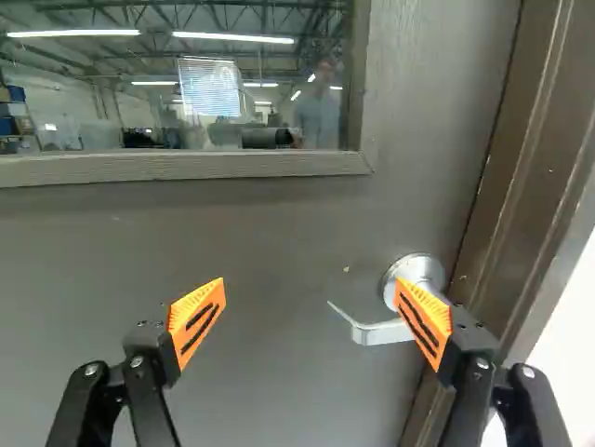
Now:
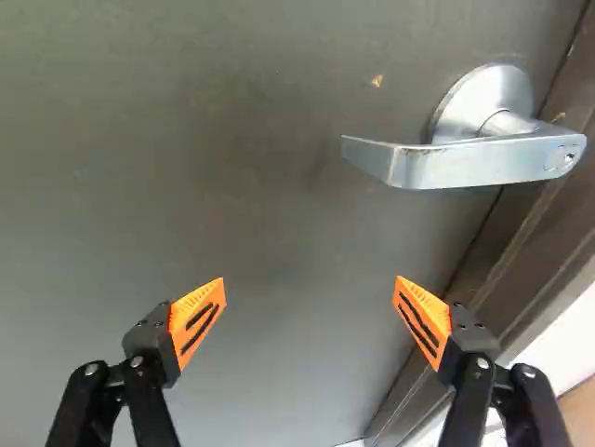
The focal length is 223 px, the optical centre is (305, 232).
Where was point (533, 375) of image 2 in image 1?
on the gripper
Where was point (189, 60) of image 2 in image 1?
[232, 276]
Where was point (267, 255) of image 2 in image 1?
[269, 371]
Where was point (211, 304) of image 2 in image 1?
on the gripper
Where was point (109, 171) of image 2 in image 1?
hidden
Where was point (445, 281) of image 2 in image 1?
[414, 379]
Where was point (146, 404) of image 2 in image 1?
on the gripper
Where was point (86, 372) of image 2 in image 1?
on the gripper
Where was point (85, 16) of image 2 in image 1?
[179, 262]
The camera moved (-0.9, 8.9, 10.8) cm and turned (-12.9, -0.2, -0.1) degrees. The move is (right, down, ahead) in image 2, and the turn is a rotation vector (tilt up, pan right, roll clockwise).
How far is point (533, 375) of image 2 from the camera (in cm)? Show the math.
Same point in image 1: it moves with the camera, so can't triangulate
Estimated depth: about 9.6 cm
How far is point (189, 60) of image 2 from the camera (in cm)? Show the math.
Same point in image 1: (232, 276)
Lens distortion: small
With the camera's turn undone = (232, 276) rotated by (12.9, 0.2, 0.1) degrees = (234, 225)
Parallax in y = 225 - 60 = 165 px
Pixels from centre = 225 - 232 = -7 px
Depth = (focal length * move down - pixels from centre * move ahead) / parallax = (223 * 8.9 - (-7) * 10.8) / 165 = (1984.7 - (-75.6)) / 165 = 2060.3 / 165 = 12.5 cm
